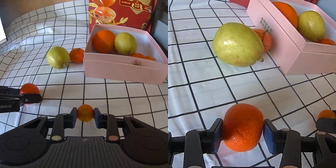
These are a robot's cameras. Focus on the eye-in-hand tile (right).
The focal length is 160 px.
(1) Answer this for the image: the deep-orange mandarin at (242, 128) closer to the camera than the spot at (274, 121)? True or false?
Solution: True
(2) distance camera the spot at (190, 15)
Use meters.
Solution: 0.291 meters
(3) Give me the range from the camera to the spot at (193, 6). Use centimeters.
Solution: 31.4 centimeters
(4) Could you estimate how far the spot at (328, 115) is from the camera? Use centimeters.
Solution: 19.4 centimeters
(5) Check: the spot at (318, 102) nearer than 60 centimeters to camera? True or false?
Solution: True
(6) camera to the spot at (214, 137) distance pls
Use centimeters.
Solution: 9.8 centimeters
